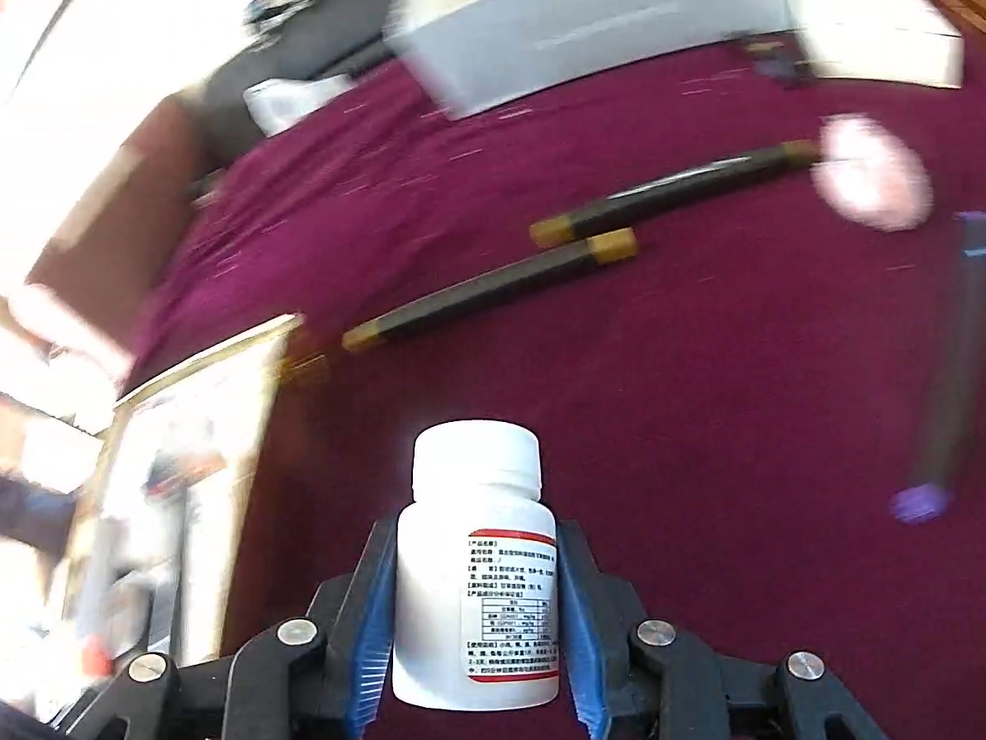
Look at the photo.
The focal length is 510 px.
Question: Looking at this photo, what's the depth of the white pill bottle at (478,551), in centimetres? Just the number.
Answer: 9.5

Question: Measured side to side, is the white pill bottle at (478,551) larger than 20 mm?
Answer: yes

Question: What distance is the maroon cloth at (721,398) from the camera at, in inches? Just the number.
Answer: 6.9

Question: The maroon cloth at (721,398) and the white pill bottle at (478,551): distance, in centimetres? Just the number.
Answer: 12.6

